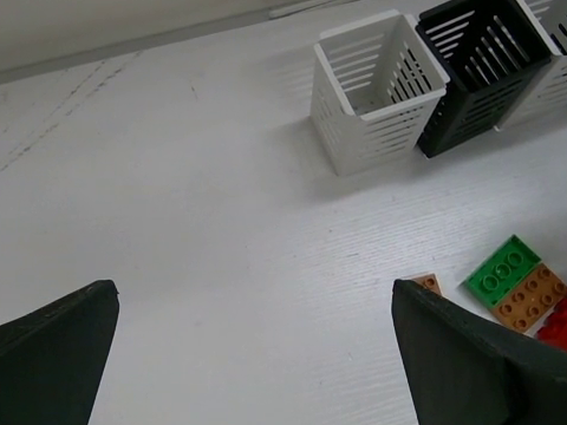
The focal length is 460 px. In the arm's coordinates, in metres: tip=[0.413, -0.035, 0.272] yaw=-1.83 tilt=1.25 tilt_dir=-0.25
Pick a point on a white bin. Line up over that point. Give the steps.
White bin: at (379, 84)
Where the gripper would land: (272, 364)
Error right in the picture ~ 0.108 m
Error up in the picture ~ 0.259 m
Picture right, in the arm's axes = (cos(yaw), sin(yaw)) = (cos(-1.83), sin(-1.83)) = (-0.256, -0.967)
Picture up, in the arm's axes = (-sin(yaw), cos(yaw)) = (0.967, -0.256)
Move = error right * picture right + error up * picture up = 0.108 * (-0.256, -0.967) + 0.259 * (0.967, -0.256) = (0.223, -0.171) m
Goal = tip + move = (0.413, -0.035) + (0.223, -0.171) = (0.636, -0.206) m
Length of the move = sqrt(0.223**2 + (-0.171)**2) = 0.281 m
Lined up already (within 0.02 m)? 0.281 >= 0.02, so no
